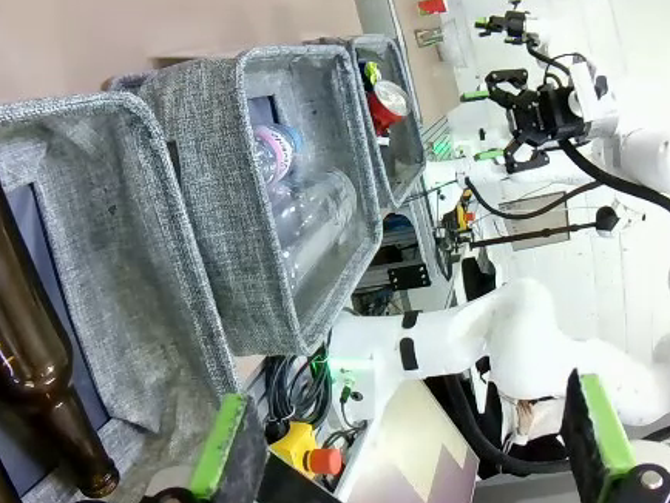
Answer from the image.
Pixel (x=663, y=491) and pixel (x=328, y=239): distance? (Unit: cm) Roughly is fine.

53

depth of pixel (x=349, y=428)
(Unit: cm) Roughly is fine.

96

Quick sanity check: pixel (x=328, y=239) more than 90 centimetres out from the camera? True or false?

false

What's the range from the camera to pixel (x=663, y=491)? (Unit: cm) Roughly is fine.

8

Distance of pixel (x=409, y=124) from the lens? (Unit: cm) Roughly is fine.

90

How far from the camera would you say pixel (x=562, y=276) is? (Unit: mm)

3458

